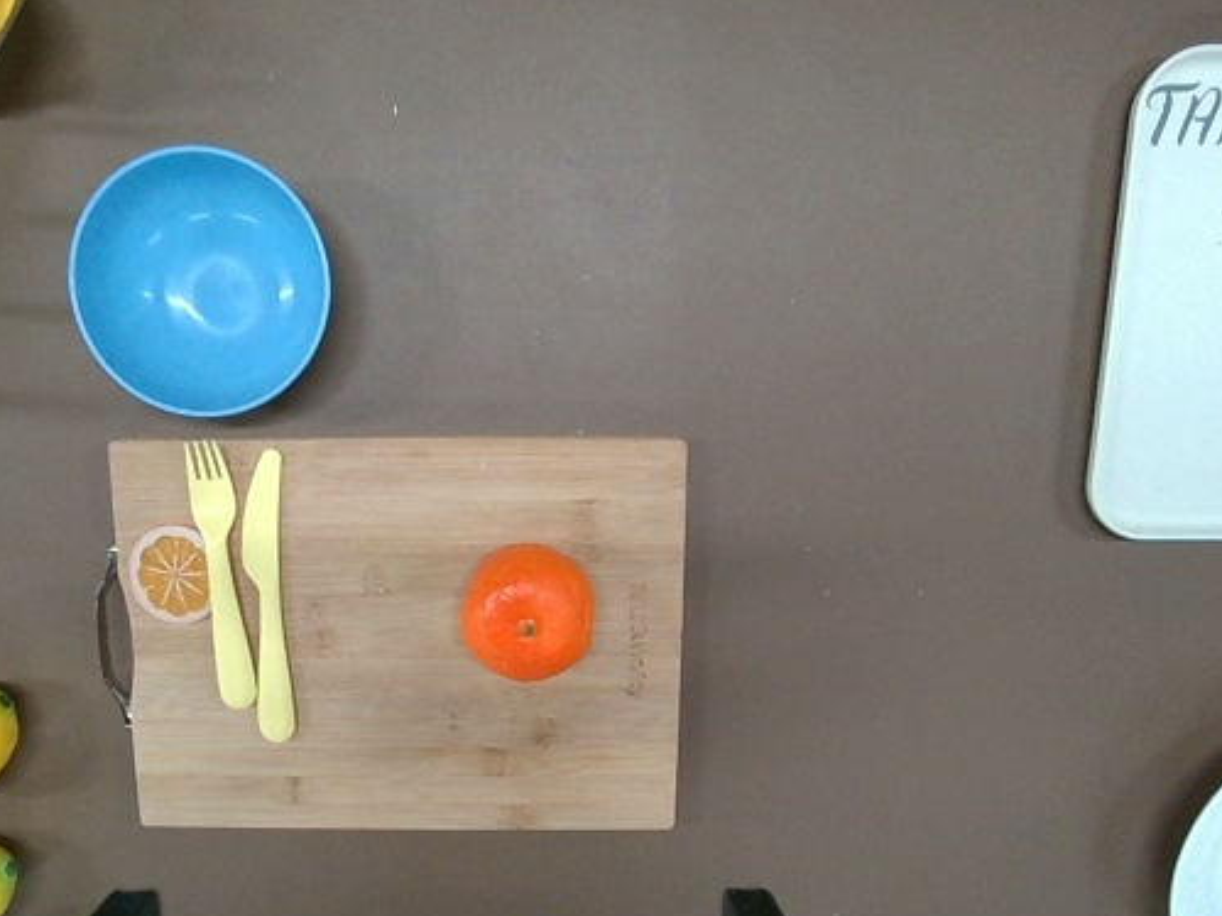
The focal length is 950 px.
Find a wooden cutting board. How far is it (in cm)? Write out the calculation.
Location: (402, 633)
Edge pixels: (131, 635), (682, 635)
Apparent size = 682 - 131 = 551 px
Real size: about 32.5 cm
Depth = focal length * real size / apparent size = 950 * 32.5 / 551 = 56.0 cm
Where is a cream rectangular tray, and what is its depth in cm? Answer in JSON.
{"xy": [1188, 295], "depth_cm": 52.7}
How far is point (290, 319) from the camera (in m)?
0.523
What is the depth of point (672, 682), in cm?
56.2
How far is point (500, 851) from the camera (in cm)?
59.6
